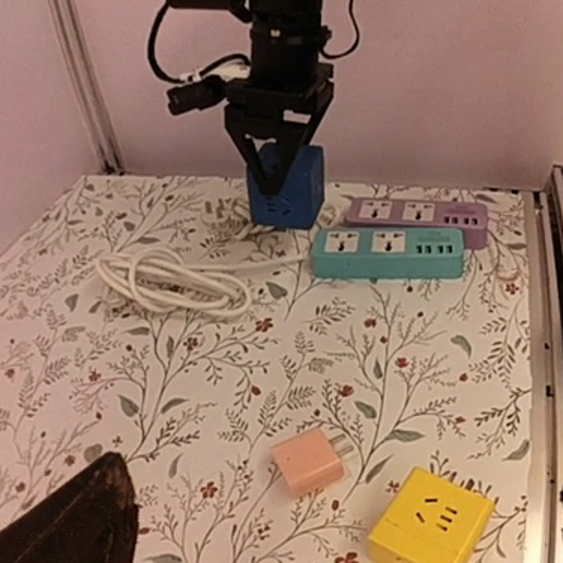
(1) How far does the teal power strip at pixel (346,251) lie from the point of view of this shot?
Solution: The distance between the lens and the teal power strip at pixel (346,251) is 53.0 cm.
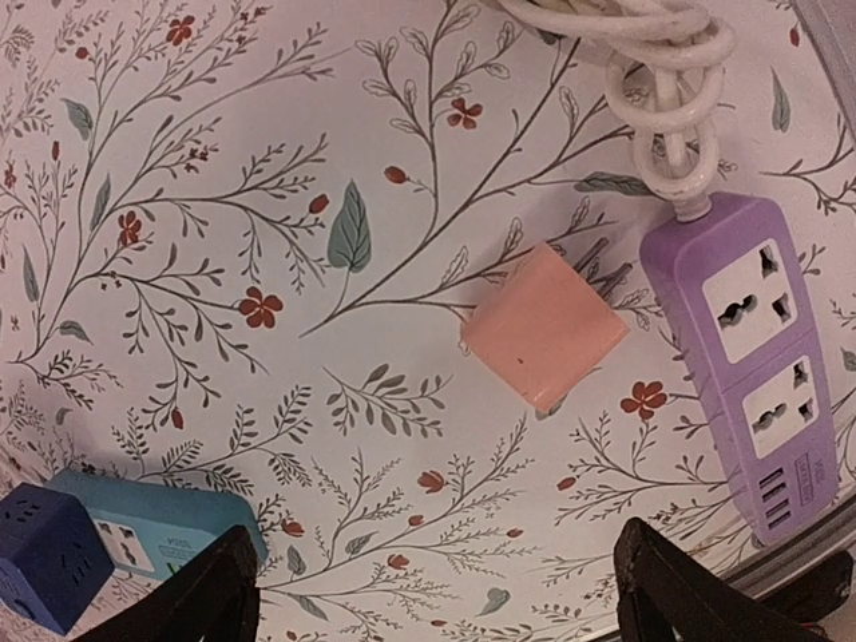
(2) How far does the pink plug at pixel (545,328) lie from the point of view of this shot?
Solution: The distance between the lens and the pink plug at pixel (545,328) is 14.0 cm.
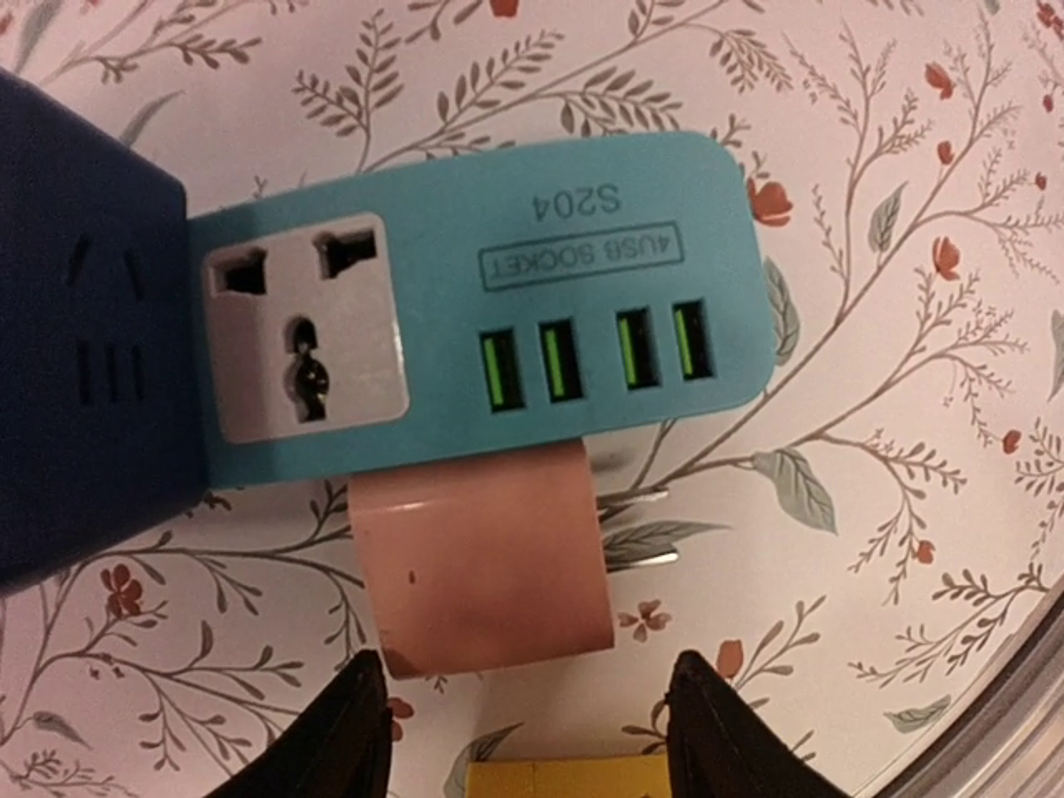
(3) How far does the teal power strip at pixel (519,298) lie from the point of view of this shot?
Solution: The distance between the lens and the teal power strip at pixel (519,298) is 8.8 cm.
